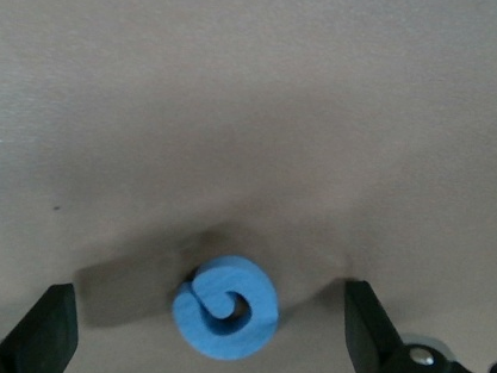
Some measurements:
the blue curled letter physical width ... 3.3 centimetres.
sensor-to-blue curled letter distance ... 14.5 centimetres.
